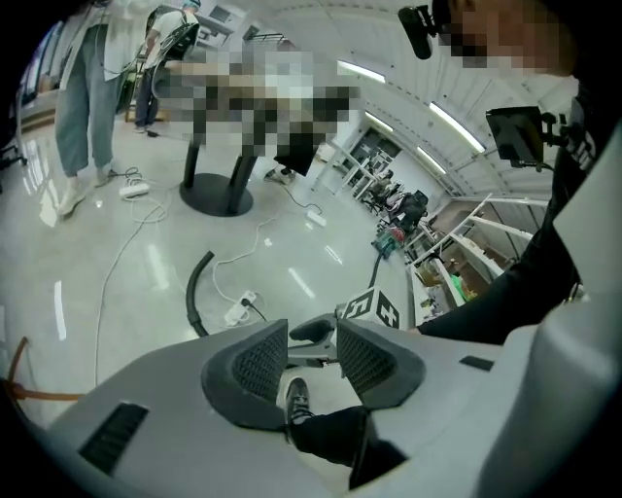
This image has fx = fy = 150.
Assess if the point at column 373, row 215 is at a larger distance from the camera than the point at column 338, row 153. Write 1 for yes and 0 for no.
1
The point at column 329, row 224 or the point at column 210, row 307: which one is nearer the camera?
The point at column 210, row 307
Of the point at column 308, row 266 and the point at column 347, row 231, is the latter farther from the camera? Write 1 for yes and 0 for no.
1
From this vantage point, how far off is the point at column 322, row 211?
6.2 ft
